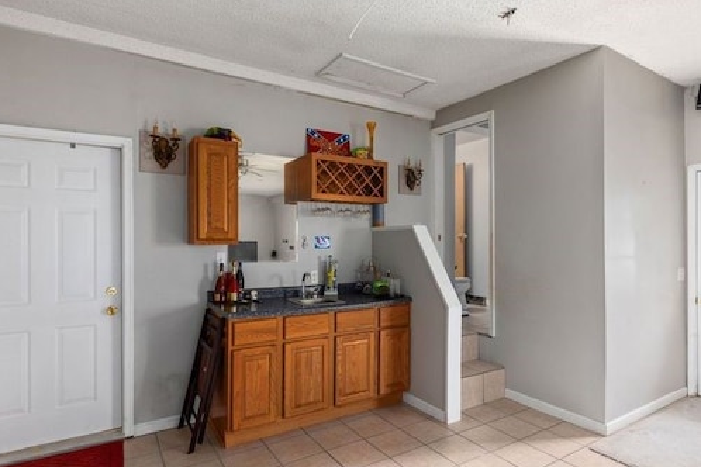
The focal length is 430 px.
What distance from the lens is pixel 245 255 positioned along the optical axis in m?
3.53

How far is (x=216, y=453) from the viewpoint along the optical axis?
9.29 ft

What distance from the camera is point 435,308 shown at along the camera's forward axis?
131 inches

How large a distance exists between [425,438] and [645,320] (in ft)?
6.50

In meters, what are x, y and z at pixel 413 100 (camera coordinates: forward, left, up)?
(4.24, -0.63, 1.33)

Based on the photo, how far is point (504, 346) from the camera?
12.2 ft

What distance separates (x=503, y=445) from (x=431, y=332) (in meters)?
0.91

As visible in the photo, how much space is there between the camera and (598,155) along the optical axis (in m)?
3.03

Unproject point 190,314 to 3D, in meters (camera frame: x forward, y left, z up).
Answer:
(3.31, 1.21, -0.61)

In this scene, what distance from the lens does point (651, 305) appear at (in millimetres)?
3340

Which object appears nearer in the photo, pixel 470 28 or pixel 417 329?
pixel 470 28

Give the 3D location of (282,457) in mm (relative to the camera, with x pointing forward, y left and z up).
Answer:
(2768, 432, -1436)

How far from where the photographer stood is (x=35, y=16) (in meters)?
2.79

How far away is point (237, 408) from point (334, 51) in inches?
104

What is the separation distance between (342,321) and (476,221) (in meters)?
3.82

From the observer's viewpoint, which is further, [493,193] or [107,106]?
[493,193]

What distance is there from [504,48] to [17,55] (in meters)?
3.27

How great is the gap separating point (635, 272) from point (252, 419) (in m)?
3.05

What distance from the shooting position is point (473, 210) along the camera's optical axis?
21.3 ft

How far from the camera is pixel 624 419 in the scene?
3080 millimetres
